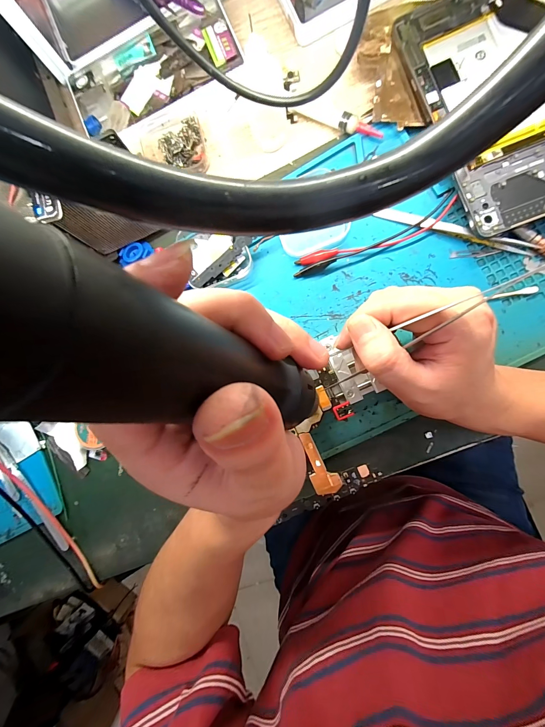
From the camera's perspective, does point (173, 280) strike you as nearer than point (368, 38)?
Yes

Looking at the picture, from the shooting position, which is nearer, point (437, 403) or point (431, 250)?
point (437, 403)

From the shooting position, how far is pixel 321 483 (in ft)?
0.76

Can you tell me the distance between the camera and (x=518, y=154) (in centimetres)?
23.1

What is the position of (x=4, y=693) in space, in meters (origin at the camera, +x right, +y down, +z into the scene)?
(-0.954, 1.175, 1.027)

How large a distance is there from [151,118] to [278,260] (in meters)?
0.20

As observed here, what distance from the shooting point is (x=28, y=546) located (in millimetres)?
304

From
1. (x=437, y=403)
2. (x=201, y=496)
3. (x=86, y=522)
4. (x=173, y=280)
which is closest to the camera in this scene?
(x=173, y=280)

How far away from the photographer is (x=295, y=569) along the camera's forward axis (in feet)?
1.31

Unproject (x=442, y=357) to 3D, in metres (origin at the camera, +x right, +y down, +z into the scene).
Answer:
(0.096, -0.004, 0.163)

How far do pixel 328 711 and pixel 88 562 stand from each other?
0.804 ft

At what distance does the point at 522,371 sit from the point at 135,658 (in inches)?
14.68

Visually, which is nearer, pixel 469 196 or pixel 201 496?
pixel 201 496

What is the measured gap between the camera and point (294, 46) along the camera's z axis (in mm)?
282

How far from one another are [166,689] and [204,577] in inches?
4.04

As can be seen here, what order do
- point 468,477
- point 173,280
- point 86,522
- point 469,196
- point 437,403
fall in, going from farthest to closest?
point 468,477 > point 86,522 > point 469,196 > point 437,403 > point 173,280

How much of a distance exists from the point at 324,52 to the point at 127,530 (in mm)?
501

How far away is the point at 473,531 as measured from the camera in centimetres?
27.3

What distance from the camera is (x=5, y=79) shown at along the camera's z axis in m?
0.25

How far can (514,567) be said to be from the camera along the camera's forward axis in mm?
224

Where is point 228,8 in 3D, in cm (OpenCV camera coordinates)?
(-4.4, -35.9, 29.2)

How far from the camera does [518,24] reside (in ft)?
0.77
